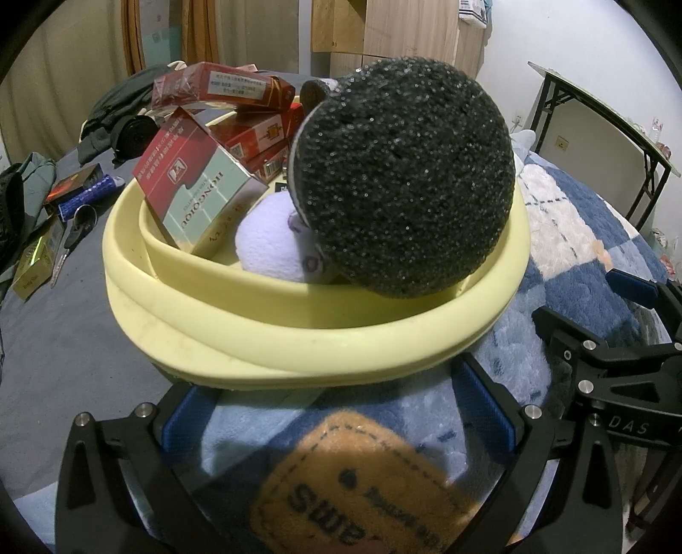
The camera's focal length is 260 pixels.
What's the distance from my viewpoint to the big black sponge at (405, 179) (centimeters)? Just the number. 5.4
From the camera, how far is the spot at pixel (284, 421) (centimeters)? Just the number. 7.8
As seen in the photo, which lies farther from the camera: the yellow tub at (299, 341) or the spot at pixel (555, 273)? spot at pixel (555, 273)
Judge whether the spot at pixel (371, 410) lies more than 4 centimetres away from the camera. Yes.
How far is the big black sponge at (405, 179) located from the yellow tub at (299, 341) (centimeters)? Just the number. 4.4
